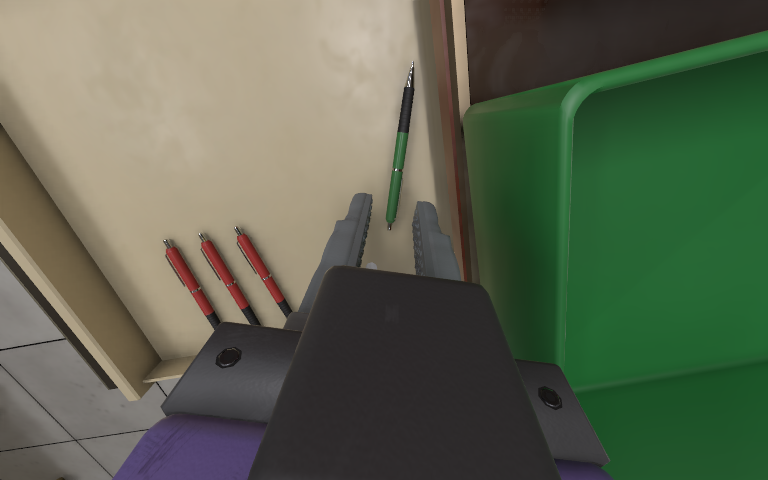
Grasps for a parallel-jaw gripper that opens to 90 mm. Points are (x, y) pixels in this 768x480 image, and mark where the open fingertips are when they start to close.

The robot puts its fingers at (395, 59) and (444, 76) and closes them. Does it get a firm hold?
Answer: No

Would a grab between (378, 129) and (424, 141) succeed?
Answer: Yes

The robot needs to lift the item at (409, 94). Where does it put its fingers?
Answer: [[381, 153], [416, 157]]

